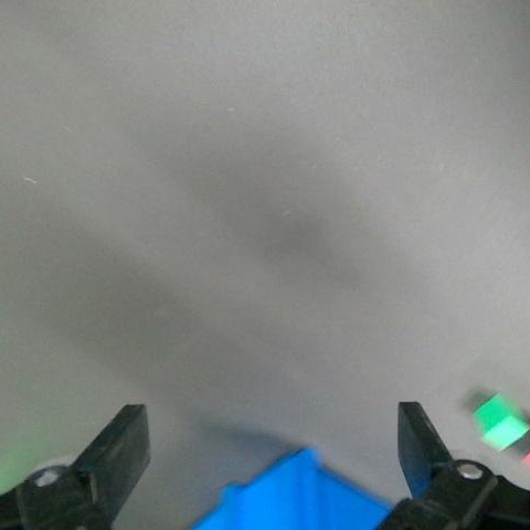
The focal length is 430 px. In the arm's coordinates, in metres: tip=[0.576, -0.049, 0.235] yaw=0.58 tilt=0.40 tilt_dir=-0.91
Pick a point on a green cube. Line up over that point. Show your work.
Green cube: at (502, 424)
Spot straight below the gripper: (278, 213)
Gap right in the image ~ 0.240 m
Gap up in the image ~ -0.250 m
Image right, in the arm's axes = (cos(yaw), sin(yaw)) = (cos(0.58), sin(0.58)) = (0.836, 0.548)
Image up, in the arm's axes = (-sin(yaw), cos(yaw)) = (-0.548, 0.836)
Move = gap right * image right + gap up * image up = 0.240 * (0.836, 0.548) + (-0.250) * (-0.548, 0.836) = (0.338, -0.077) m
Target = tip + move = (0.576, -0.049) + (0.338, -0.077) = (0.914, -0.126) m
Length of the move = sqrt(0.338**2 + (-0.077)**2) = 0.347 m
Lined up already (within 0.02 m)? 0.347 >= 0.02, so no
